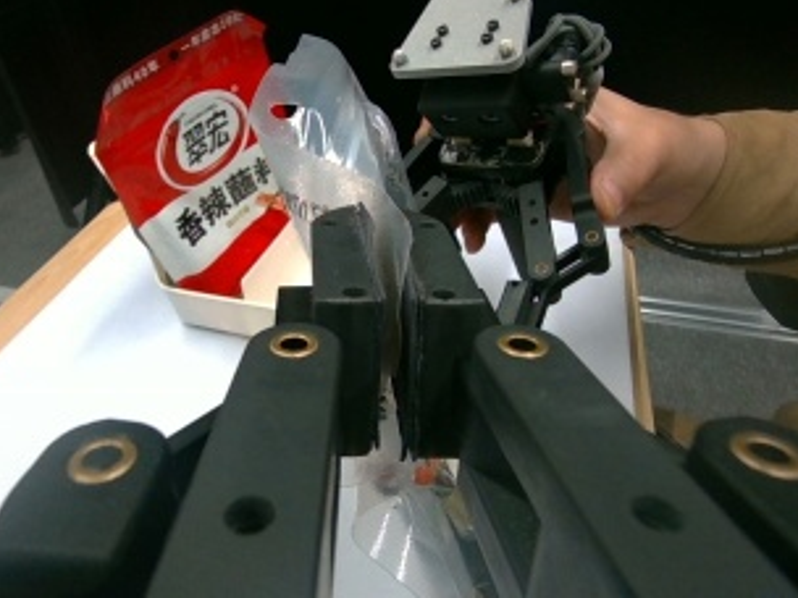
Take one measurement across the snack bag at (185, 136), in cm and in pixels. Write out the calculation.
True size ≈ 18.1 cm
Endpoints: (174, 44), (204, 289)
Apparent size = √((204 − 174)² + (289 − 44)²) = 247 px
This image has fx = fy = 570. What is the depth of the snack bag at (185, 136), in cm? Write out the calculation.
Depth = focal length × true size ÷ apparent size = 570 × 18.1 ÷ 247 = 41.8 cm
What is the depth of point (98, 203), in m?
1.593
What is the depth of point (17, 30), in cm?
130.6
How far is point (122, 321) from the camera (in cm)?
51.0
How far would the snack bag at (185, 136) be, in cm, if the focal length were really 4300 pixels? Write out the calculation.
Depth = focal length × true size ÷ apparent size = 4300 × 18.1 ÷ 247 = 315.1 cm
